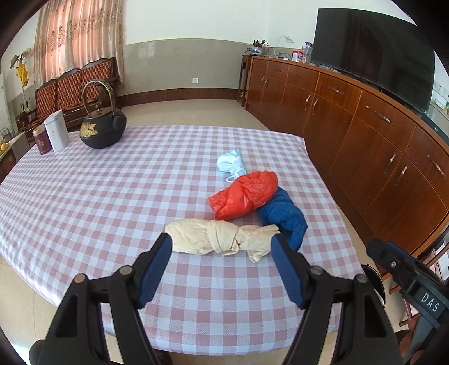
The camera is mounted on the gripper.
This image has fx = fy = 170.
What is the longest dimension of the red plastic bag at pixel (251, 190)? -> Roughly 0.097 m
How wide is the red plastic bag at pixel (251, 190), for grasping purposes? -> Roughly 0.049 m
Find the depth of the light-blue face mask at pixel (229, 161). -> Roughly 0.314 m
